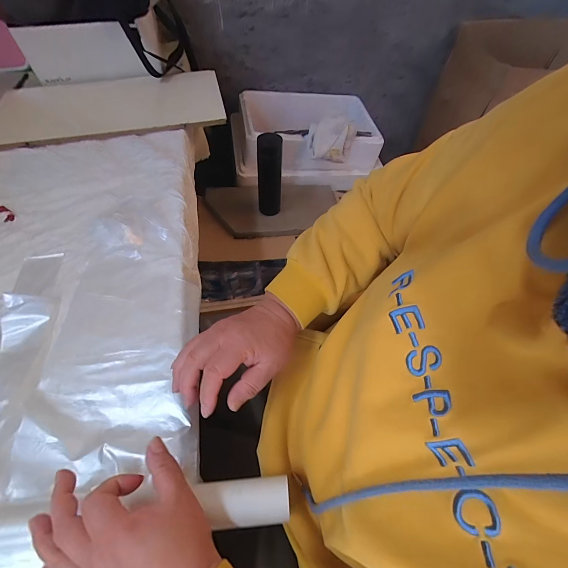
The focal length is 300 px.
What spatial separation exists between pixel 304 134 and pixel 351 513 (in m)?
0.87

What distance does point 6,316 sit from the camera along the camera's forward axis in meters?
0.41

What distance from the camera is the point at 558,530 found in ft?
0.47

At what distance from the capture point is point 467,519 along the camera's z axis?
171mm

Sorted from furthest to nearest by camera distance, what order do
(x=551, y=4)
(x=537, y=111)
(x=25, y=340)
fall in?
(x=551, y=4) > (x=25, y=340) > (x=537, y=111)

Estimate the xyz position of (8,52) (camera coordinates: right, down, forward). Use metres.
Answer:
(-0.662, -0.556, 0.727)

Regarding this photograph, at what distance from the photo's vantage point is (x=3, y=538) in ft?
0.93

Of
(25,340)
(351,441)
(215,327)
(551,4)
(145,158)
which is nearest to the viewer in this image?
(351,441)

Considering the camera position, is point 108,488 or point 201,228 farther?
point 201,228

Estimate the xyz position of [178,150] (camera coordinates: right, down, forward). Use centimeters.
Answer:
(-21.2, -26.9, 61.0)

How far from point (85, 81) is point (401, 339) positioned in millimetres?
907

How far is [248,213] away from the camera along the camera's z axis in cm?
85.6

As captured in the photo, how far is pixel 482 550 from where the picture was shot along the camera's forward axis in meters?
0.16

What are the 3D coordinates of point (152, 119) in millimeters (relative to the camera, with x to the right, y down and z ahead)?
(-336, -420, 772)

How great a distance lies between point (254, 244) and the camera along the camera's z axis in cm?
81.3

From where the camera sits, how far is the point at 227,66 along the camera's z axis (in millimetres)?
937

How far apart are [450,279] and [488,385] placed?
0.07m

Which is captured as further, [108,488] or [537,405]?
[108,488]

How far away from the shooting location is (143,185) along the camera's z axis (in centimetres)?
55.6

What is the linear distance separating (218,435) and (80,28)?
84.4 centimetres

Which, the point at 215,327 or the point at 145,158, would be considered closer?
the point at 215,327

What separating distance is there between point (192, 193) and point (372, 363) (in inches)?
19.01

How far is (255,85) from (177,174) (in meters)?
0.64
